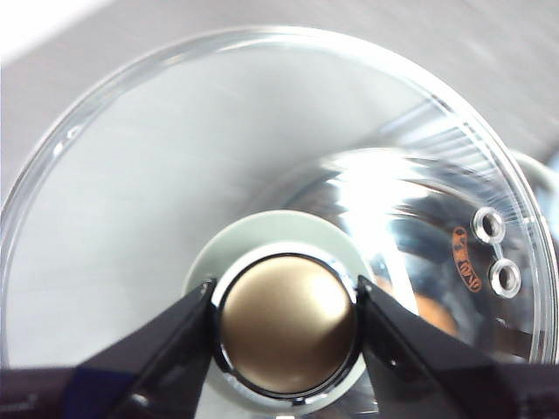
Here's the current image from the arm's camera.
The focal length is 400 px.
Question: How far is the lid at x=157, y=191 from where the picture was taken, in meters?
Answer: 0.460 metres.

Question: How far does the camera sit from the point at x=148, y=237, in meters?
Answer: 0.458 metres.

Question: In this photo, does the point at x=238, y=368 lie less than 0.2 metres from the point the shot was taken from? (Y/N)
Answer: Y.

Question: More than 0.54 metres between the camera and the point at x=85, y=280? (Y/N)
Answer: N.

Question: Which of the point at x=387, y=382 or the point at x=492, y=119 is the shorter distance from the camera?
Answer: The point at x=387, y=382.

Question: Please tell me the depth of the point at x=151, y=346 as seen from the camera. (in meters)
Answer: 0.087 metres.

